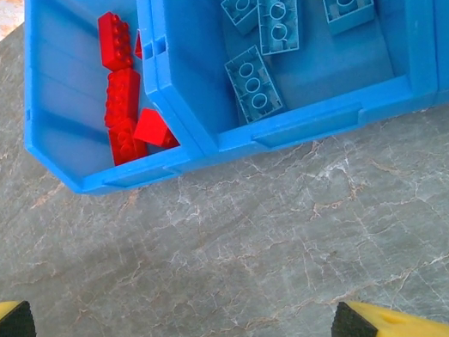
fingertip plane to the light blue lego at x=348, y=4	21.6 cm
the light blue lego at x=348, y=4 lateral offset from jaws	12.5 cm to the right
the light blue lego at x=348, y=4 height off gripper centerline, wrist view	8.9 cm up
